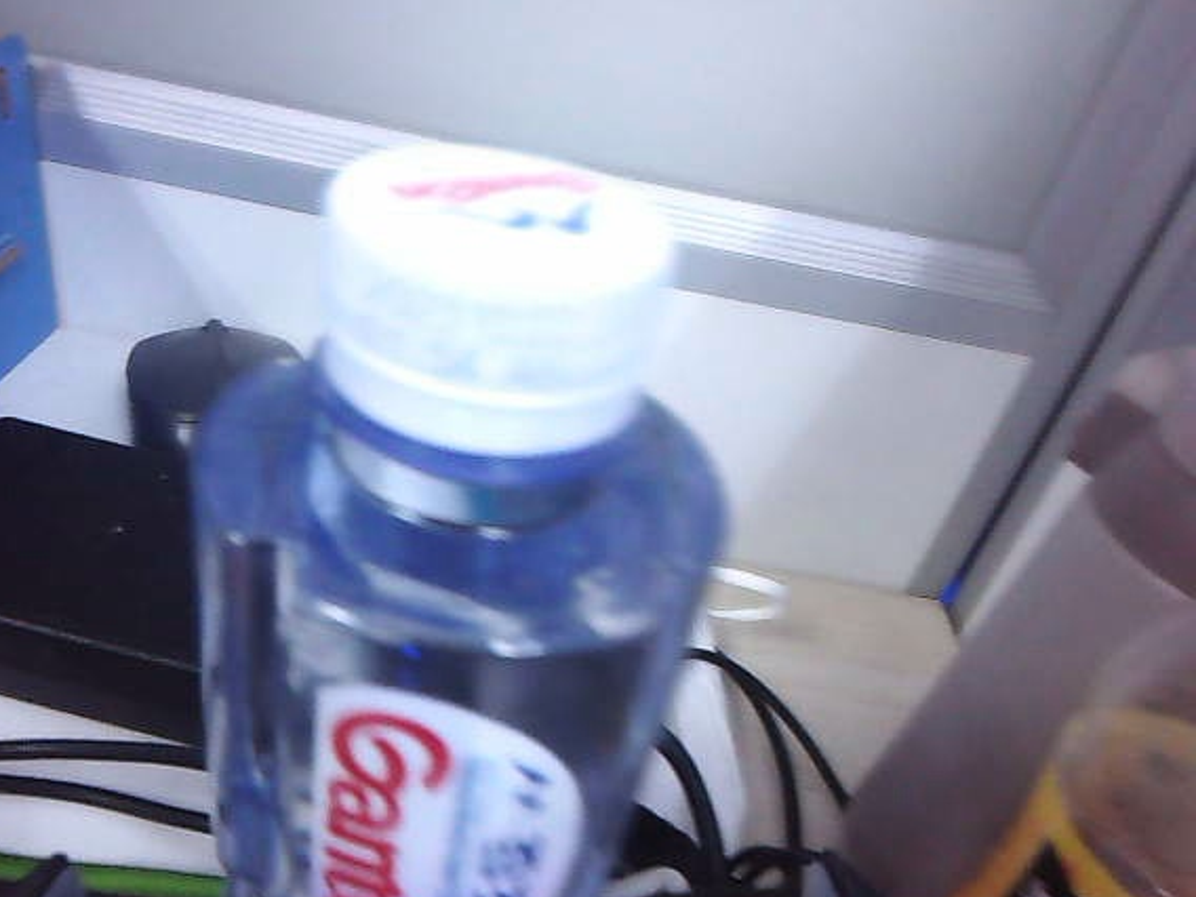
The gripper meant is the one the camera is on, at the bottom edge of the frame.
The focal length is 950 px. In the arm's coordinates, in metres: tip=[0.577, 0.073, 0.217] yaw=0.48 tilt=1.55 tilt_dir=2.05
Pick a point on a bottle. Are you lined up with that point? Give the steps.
Bottle: pixel (460, 531)
Spot straight below the gripper: (444, 853)
Gap right in the image ≈ -0.003 m
Gap up in the image ≈ 0.012 m
Image right, in the arm's axes = (cos(yaw), sin(yaw)) = (cos(0.48), sin(0.48)) = (0.887, 0.462)
Image up, in the arm's axes = (-sin(yaw), cos(yaw)) = (-0.462, 0.887)
Move = gap right × image right + gap up × image up = -0.003 × (0.887, 0.462) + 0.012 × (-0.462, 0.887) = (-0.008, 0.009) m
Goal = tip + move = (0.577, 0.073) + (-0.008, 0.009) = (0.569, 0.082) m
Length of the move = √((-0.008)² + 0.009²) = 0.012 m
Lined up (within 0.02 m)? 0.012 < 0.02, so yes
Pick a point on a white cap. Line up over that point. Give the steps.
White cap: pixel (453, 278)
Spot straight below the gripper: (444, 853)
Gap right in the image ≈ -0.006 m
Gap up in the image ≈ 0.012 m
Image right, in the arm's axes = (cos(yaw), sin(yaw)) = (cos(0.48), sin(0.48)) = (0.887, 0.462)
Image up, in the arm's axes = (-sin(yaw), cos(yaw)) = (-0.462, 0.887)
Move = gap right × image right + gap up × image up = -0.006 × (0.887, 0.462) + 0.012 × (-0.462, 0.887) = (-0.011, 0.008) m
Goal = tip + move = (0.577, 0.073) + (-0.011, 0.008) = (0.566, 0.081) m
Length of the move = √((-0.011)² + 0.008²) = 0.014 m
Already lined up (within 0.02 m)? 0.014 < 0.02, so yes
